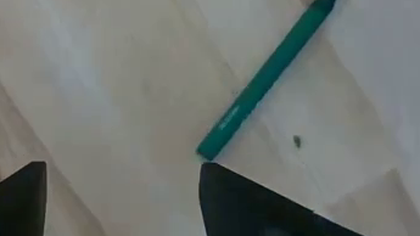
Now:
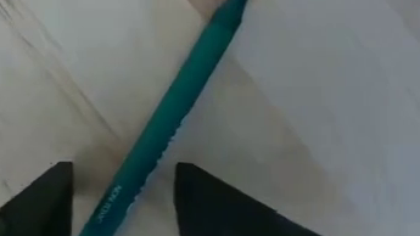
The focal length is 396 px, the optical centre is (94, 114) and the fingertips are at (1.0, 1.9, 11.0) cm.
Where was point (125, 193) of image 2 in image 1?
[240, 112]
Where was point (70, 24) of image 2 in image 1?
[211, 1]
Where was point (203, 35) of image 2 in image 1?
[303, 17]
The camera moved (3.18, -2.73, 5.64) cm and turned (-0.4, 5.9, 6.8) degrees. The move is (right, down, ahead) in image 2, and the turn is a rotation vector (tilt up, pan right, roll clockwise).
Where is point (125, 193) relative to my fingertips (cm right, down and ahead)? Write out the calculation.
Match in image 1: (240, 112)
Lens distortion: small
Without the rotation = (240, 112) rotated by (0.4, -5.9, -6.8) degrees = (194, 95)
Shift in y = 95 - 193 = -98 px
Pixels from centre = 95 - 114 = -19 px
Depth = (focal length * move down - pixels from centre * move ahead) / shift = (396 * (-2.73) - (-19) * 5.64) / (-98) = (-1081.08 - (-107.16)) / (-98) = -973.92 / (-98) = 9.9 cm
Right of the camera = (x - centre x) * depth / focal length = (125 - 94) * 9.9 / 396 = 0.8 cm
Down from the camera = (y - centre y) * depth / focal length = (193 - 114) * 9.9 / 396 = 2.0 cm
Offset = (right, down, depth) - fingertips = (0.8, 2.0, 9.9) - (1.0, 1.9, 11.0) = (-0.2, 0.1, -1.1) cm
Between the fingers? yes
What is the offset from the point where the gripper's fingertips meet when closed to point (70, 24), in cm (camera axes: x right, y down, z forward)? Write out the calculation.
Match in image 1: (211, 1)
Lens distortion: small
Without the rotation = (211, 1) rotated by (0.4, -5.9, -6.8) degrees = (154, -10)
Shift in x = 154 - 70 = 84 px
Pixels from centre = 154 - 94 = 60 px
Depth = (focal length * move right - pixels from centre * move ahead) / shift = (396 * 3.18 - 60 * 5.64) / 84 = (1259.28 - 338.4) / 84 = 920.88 / 84 = 11.0 cm
Right of the camera = (x - centre x) * depth / focal length = (70 - 94) * 11.0 / 396 = -0.7 cm
Down from the camera = (y - centre y) * depth / focal length = (24 - 114) * 11.0 / 396 = -2.5 cm
Offset = (right, down, depth) - fingertips = (-0.7, -2.5, 11.0) - (1.0, 1.9, 11.0) = (-1.7, -4.4, 0.0) cm
Between the fingers? no
